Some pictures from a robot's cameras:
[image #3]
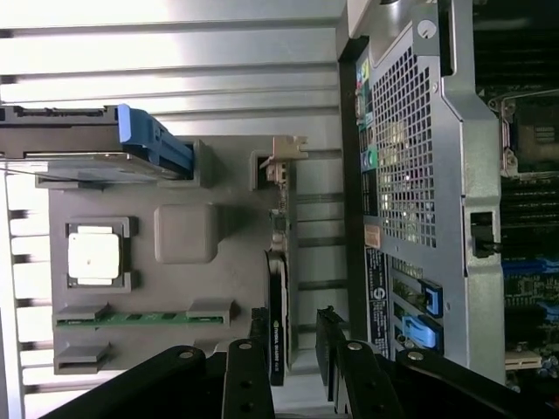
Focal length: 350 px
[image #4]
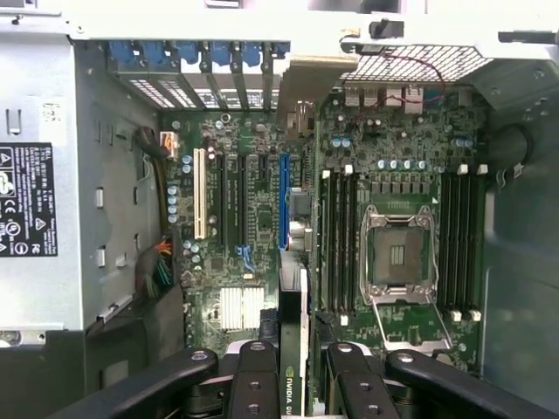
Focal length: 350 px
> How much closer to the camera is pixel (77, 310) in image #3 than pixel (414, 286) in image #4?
6.3 cm
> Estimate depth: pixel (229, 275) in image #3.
31.0 cm
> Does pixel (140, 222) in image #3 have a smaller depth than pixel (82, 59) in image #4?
no
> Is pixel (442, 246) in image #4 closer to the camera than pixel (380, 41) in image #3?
no
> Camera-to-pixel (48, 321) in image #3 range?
31.0 cm
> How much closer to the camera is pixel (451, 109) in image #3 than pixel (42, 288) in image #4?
4.4 cm
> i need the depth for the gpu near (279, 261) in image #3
23.6 cm
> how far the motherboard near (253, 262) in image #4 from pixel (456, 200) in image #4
21.4 cm
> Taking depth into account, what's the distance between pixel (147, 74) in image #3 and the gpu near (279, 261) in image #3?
20.9 cm
